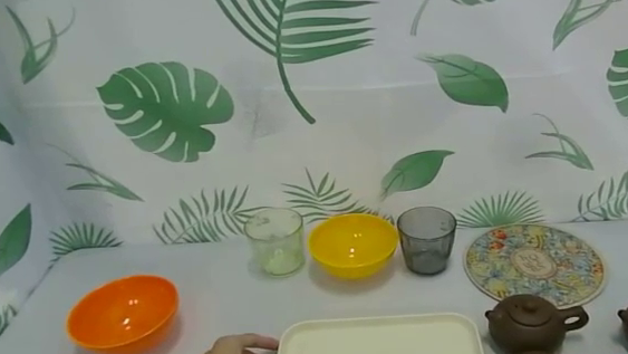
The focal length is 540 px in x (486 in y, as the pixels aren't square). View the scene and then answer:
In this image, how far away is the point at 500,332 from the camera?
528mm

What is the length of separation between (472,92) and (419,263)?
24.2 cm

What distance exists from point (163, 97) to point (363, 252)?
1.016ft

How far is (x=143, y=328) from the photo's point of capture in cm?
62.7

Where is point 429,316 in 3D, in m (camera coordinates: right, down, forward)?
(0.131, 0.175, 0.593)

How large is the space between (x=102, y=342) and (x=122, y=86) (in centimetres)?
31.3

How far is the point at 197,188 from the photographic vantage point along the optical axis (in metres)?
0.734

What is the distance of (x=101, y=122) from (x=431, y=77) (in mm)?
386

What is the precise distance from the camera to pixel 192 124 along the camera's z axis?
0.674 metres

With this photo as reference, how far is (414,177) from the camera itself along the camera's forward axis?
2.254 ft

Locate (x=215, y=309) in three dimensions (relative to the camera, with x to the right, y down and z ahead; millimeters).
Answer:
(-116, 176, 664)

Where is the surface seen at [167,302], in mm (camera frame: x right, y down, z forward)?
(-163, 159, 635)

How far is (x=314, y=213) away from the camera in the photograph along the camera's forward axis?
0.758m

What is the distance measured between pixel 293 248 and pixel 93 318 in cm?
23.4

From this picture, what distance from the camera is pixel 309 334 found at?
58.3 centimetres

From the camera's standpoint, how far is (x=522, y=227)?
28.32 inches

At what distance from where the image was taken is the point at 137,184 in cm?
73.7

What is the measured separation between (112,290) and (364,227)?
300 millimetres
